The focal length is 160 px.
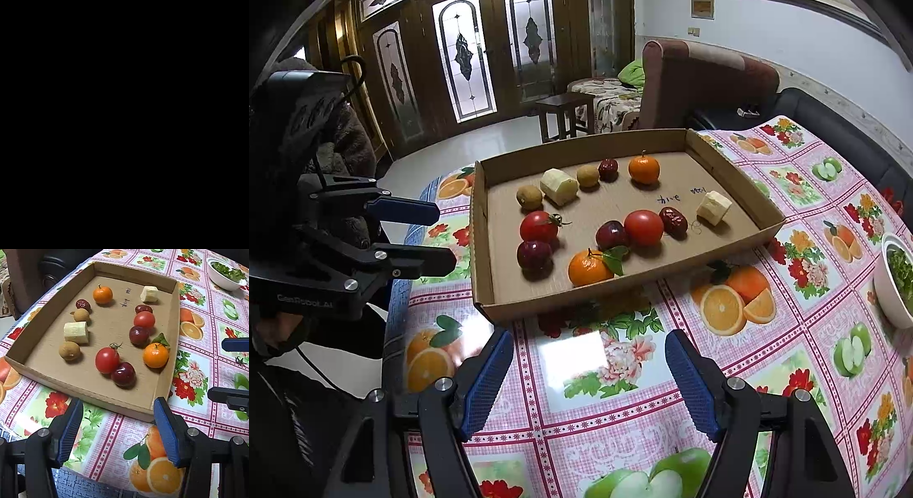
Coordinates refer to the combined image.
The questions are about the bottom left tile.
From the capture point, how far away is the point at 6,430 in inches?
6.18

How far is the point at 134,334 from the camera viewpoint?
0.226 metres

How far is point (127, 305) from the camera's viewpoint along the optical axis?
0.288 m

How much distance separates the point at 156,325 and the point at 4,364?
0.863ft

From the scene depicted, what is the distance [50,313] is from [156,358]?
0.190 metres

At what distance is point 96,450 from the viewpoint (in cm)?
16.3

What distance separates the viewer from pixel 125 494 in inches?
5.48

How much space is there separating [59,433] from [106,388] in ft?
0.417

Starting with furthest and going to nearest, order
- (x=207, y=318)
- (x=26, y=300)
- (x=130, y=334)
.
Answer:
1. (x=26, y=300)
2. (x=207, y=318)
3. (x=130, y=334)

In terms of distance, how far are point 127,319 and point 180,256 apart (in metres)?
0.403

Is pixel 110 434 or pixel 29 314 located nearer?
pixel 110 434

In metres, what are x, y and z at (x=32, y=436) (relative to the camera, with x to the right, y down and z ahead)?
(-0.047, 0.034, 0.070)

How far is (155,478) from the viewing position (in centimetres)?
14.8

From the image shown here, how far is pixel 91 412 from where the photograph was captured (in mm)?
189

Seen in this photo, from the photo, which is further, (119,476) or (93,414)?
(93,414)

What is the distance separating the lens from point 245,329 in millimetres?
303

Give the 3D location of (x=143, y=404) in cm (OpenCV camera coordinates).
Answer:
(2.4, 3.9, 19.8)

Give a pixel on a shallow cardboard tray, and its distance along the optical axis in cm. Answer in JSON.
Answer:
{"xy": [174, 334], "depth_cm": 22.8}
